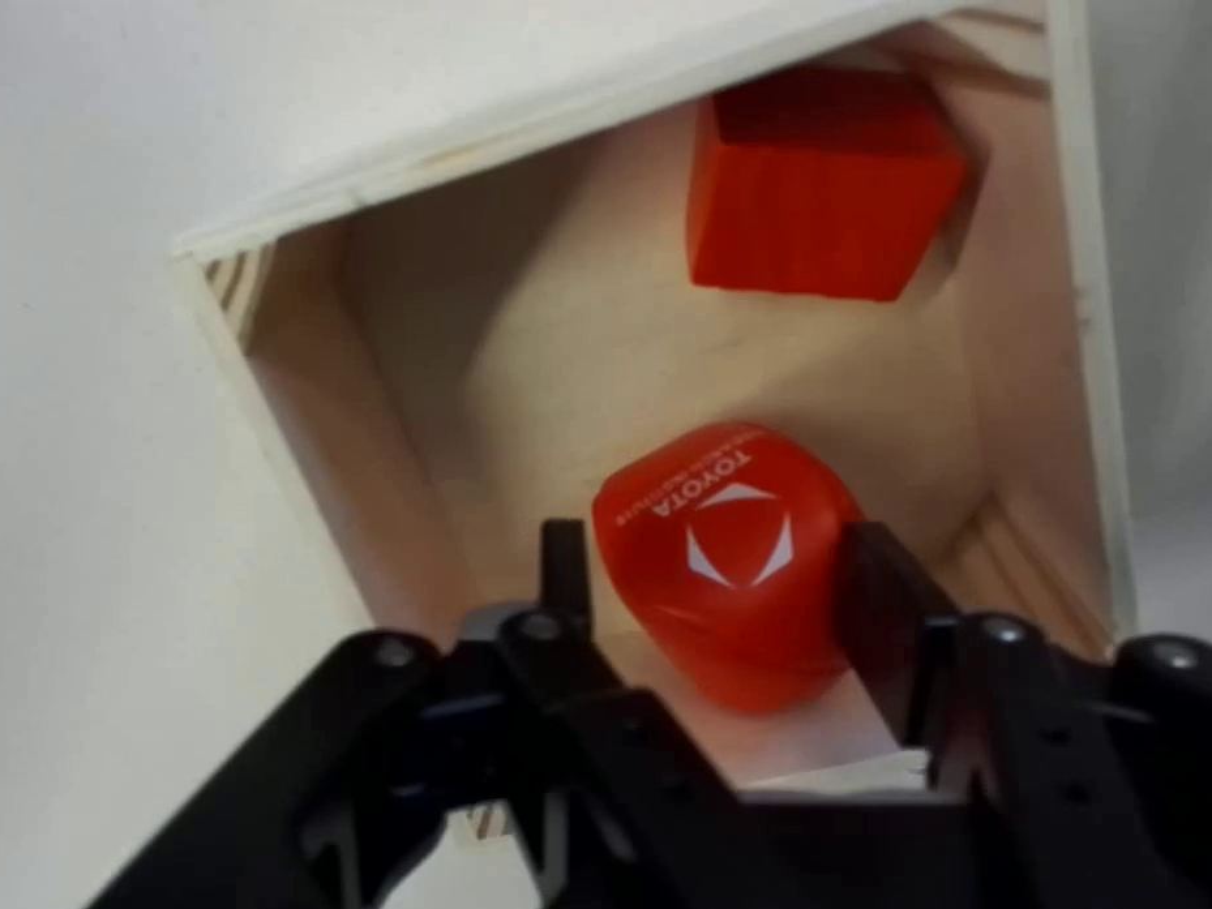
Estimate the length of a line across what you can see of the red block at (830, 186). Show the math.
Physical span ≈ 4.1 cm
Edges: (821, 297), (840, 67)
Apparent span = √((840 − 821)² + (297 − 67)²) = 231 px
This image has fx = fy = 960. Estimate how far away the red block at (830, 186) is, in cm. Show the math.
Depth = focal length × physical span ÷ apparent span = 960 × 4.1 ÷ 231 = 17.0 cm
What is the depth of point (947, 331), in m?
0.203
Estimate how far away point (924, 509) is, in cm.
22.2
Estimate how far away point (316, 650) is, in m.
0.253
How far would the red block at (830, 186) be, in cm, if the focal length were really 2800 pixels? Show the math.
Depth = focal length × physical span ÷ apparent span = 2800 × 4.1 ÷ 231 = 49.7 cm
